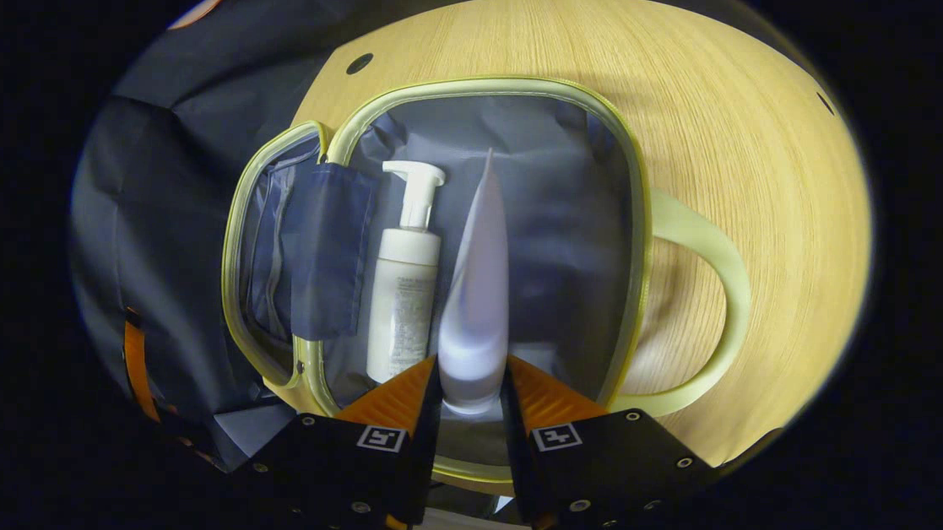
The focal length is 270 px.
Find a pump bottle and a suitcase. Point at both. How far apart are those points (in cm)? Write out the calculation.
Pump bottle: pixel (405, 285), depth ≈ 18.2 cm
Suitcase: pixel (640, 183), depth ≈ 10.9 cm
Offset in the image plane ≈ 14.3 cm
Depth offset = 18.2 - 10.9 = 7.3 cm
Distance = sqrt(offset in the image plane^2 + depth offset^2) = sqrt(14.3^2 + 7.3^2) = 16.1 cm
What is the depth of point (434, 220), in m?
0.215
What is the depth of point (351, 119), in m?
0.187
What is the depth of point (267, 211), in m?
0.290
